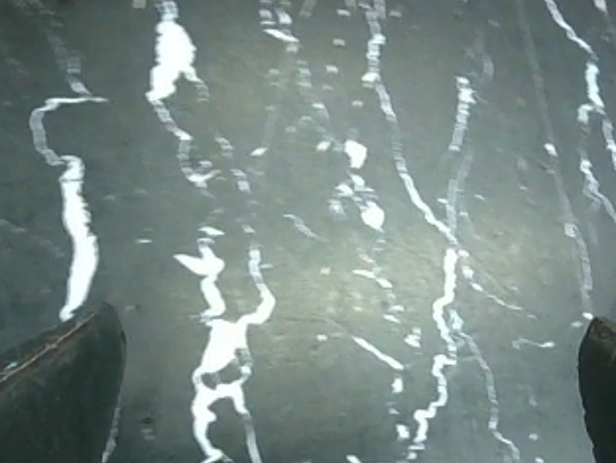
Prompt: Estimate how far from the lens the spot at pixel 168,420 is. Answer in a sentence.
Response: Measured from the camera, the spot at pixel 168,420 is 23.3 centimetres away.

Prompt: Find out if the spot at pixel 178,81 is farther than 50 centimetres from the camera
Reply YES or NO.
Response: NO

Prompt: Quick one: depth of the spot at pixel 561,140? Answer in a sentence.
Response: The range from the camera to the spot at pixel 561,140 is 26.7 centimetres.

